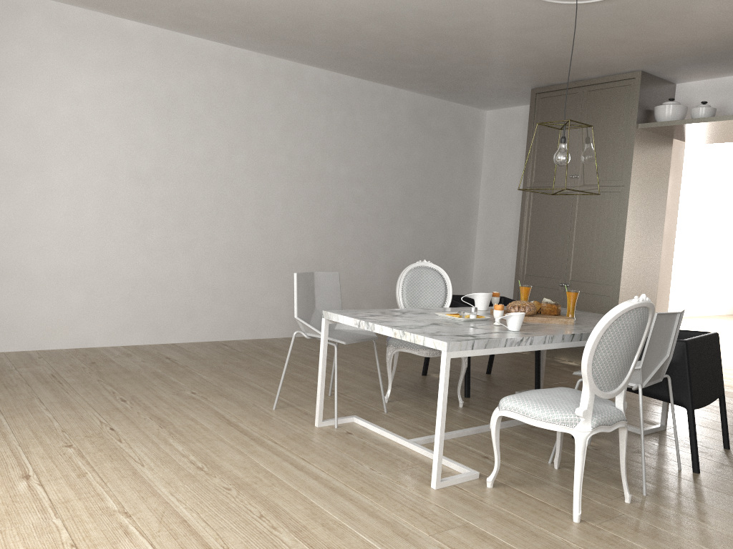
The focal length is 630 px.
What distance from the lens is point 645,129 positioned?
4.94 m

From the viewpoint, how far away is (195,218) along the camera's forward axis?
16.4 ft

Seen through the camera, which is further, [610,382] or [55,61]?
[55,61]

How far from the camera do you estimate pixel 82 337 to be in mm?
4571

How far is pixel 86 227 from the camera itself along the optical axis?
4513 mm

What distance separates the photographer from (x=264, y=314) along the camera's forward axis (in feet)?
17.9

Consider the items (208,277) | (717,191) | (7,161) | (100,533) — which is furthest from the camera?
(717,191)

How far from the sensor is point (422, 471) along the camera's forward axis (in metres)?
2.66

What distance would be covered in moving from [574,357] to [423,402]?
2.14m

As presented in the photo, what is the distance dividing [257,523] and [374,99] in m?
4.58

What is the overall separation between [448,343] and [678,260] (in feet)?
28.7

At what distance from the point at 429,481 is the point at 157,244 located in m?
3.12

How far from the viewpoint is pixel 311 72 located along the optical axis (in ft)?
18.0

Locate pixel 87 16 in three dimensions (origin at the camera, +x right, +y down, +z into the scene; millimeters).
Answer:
(-1926, -1788, 4386)

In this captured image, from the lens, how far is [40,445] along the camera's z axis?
104 inches

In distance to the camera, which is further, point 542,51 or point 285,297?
point 285,297

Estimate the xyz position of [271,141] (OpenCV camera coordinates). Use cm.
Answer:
(-80, -112, 533)

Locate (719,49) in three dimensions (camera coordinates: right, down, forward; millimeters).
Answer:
(2379, -1516, 4274)

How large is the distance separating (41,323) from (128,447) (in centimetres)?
215

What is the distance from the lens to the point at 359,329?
11.6 ft

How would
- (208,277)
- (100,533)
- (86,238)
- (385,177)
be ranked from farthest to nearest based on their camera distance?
(385,177) > (208,277) > (86,238) > (100,533)

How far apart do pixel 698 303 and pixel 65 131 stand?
9.56 m

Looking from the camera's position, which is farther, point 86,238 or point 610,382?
point 86,238
